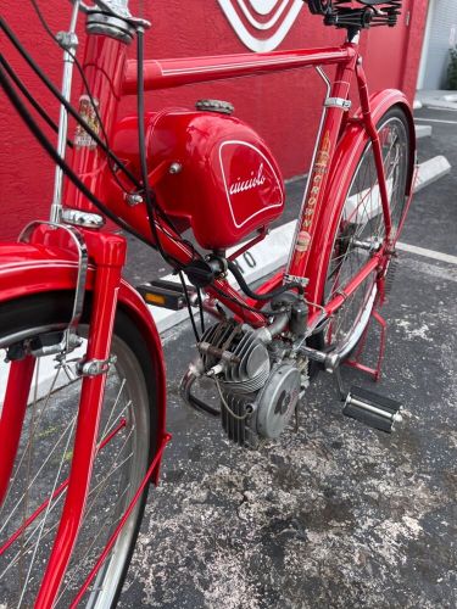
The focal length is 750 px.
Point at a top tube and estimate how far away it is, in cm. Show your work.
Location: (230, 67)
Edge pixels: (126, 79), (355, 52)
Apparent span = √((355 - 126)² + (79 - 52)²) = 231 px
True span ≈ 35.5 cm
Distance from the camera = focal length · true span / apparent span = 750 · 35.5 / 231 = 115.3 cm
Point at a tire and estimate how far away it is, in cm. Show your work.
Location: (366, 233)
Edge pixels: (334, 350), (397, 106)
Apparent span = √((397 - 334)² + (350 - 106)²) = 252 px
True span ≈ 60.1 cm
Distance from the camera = focal length · true span / apparent span = 750 · 60.1 / 252 = 178.9 cm
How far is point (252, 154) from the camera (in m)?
1.236
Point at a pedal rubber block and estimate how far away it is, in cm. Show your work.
Location: (368, 413)
Edge pixels: (346, 402), (394, 419)
Apparent span = √((394 - 346)² + (419 - 402)²) = 51 px
True span ≈ 10.6 cm
Distance from the camera = focal length · true span / apparent span = 750 · 10.6 / 51 = 155.9 cm
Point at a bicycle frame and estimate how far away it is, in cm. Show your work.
Location: (321, 166)
Edge pixels: (87, 61), (389, 214)
Apparent span = √((389 - 87)² + (214 - 61)²) = 339 px
True span ≈ 60.6 cm
Distance from the camera = focal length · true span / apparent span = 750 · 60.6 / 339 = 134.1 cm
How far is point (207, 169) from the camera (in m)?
1.164
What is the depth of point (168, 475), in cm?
152.2
